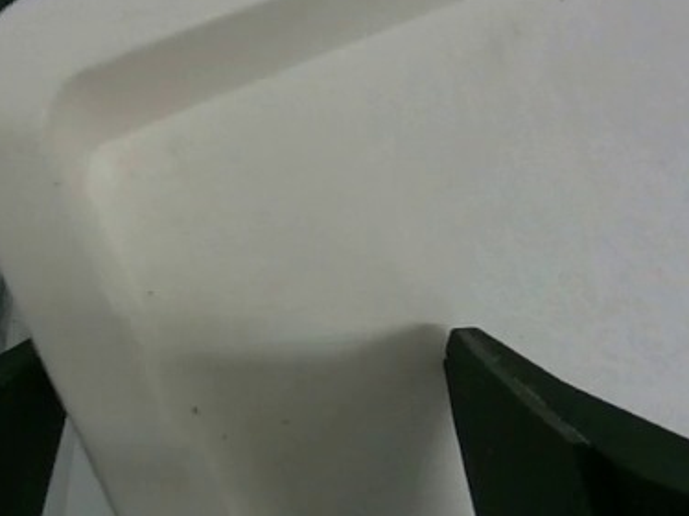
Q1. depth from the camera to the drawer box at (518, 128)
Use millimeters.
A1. 158 millimeters

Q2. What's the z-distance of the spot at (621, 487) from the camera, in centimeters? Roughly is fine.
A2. 8 centimeters

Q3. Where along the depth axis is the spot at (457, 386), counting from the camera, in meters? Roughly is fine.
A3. 0.14 meters

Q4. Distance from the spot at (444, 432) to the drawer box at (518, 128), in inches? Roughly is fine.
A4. 3 inches

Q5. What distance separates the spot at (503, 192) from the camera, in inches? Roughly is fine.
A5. 6 inches

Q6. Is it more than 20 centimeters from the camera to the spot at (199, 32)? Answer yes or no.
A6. no

